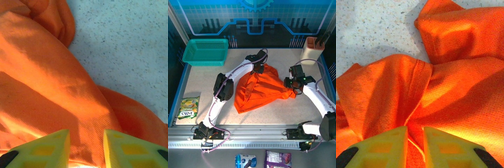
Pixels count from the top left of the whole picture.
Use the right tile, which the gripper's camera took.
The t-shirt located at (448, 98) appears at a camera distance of 11.8 centimeters.
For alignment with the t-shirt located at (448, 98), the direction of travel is right.
